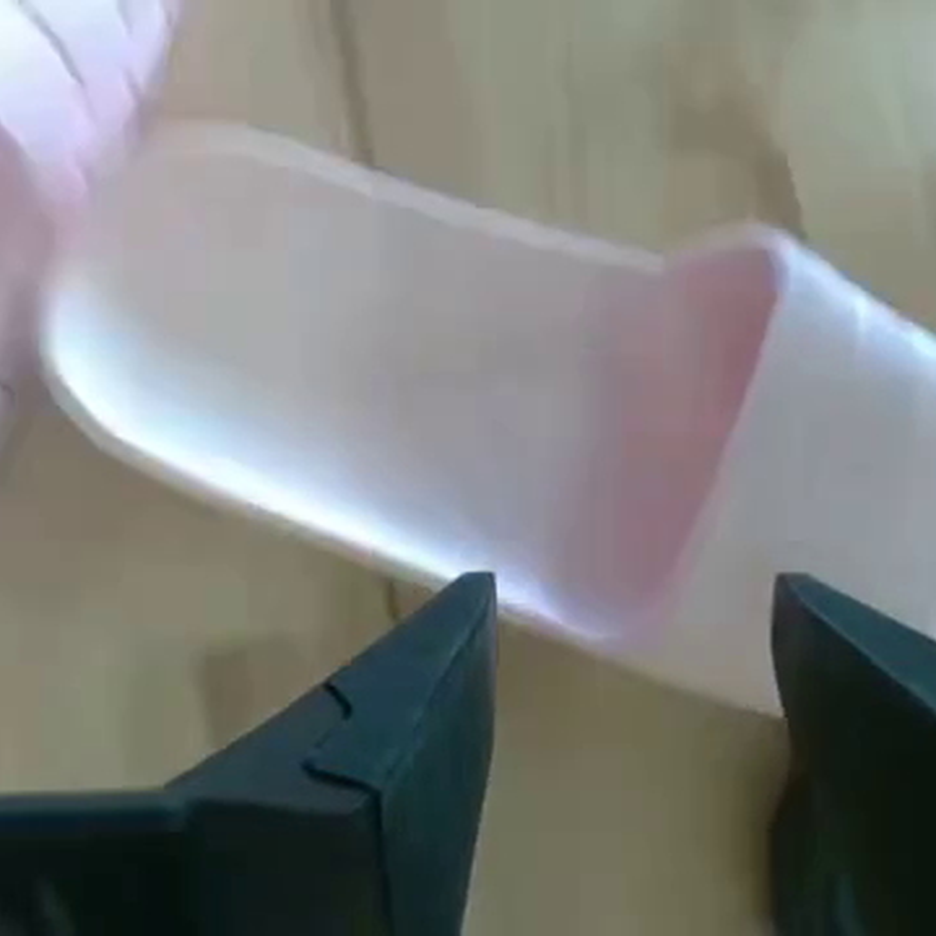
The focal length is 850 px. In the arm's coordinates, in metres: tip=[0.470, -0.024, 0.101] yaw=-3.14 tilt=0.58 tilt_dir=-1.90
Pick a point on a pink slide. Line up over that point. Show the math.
Pink slide: pixel (479, 391)
Going straight down, the gripper lands at: (540, 620)
Gap right in the image ≈ -0.016 m
Gap up in the image ≈ 0.056 m
Image right, in the arm's axes = (cos(yaw), sin(yaw)) = (cos(-3.14), sin(-3.14)) = (-1.000, -0.002)
Image up, in the arm's axes = (-sin(yaw), cos(yaw)) = (0.002, -1.000)
Move = gap right × image right + gap up × image up = -0.016 × (-1.000, -0.002) + 0.056 × (0.002, -1.000) = (0.016, -0.056) m
Goal = tip + move = (0.470, -0.024) + (0.016, -0.056) = (0.486, -0.080) m
Length of the move = √(0.016² + (-0.056)²) = 0.058 m
Already lined up (within 0.02 m)? 0.058 ≥ 0.02, so no
